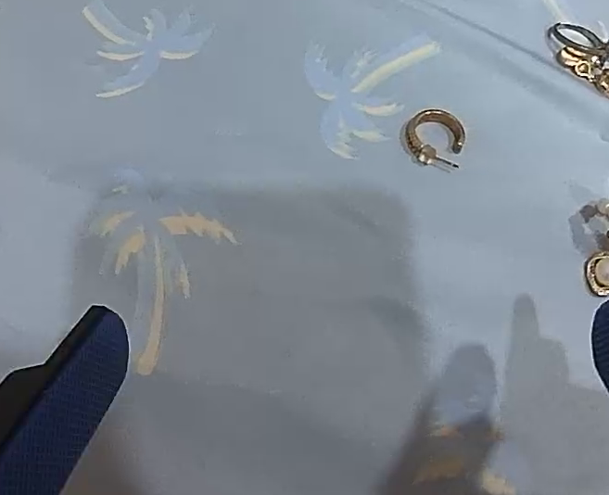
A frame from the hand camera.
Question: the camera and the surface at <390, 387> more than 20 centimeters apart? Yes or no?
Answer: no

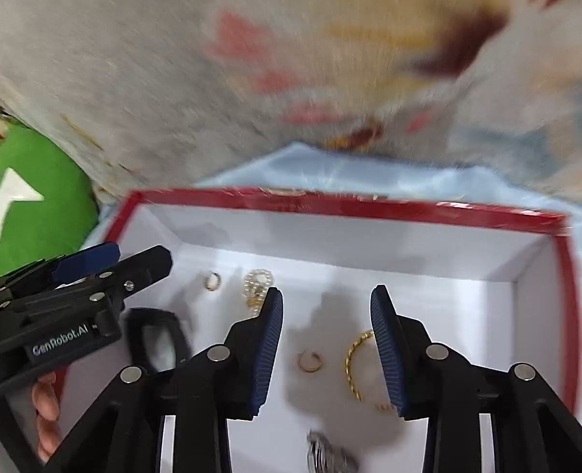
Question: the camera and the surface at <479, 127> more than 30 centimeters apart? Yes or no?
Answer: no

